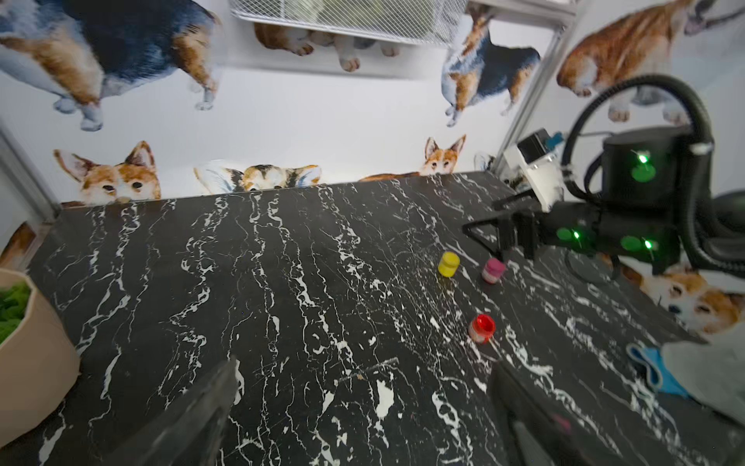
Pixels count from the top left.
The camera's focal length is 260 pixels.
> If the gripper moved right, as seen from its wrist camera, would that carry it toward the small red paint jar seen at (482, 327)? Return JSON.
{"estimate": "yes"}
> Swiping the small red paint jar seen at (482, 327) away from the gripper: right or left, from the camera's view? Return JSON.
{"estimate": "right"}
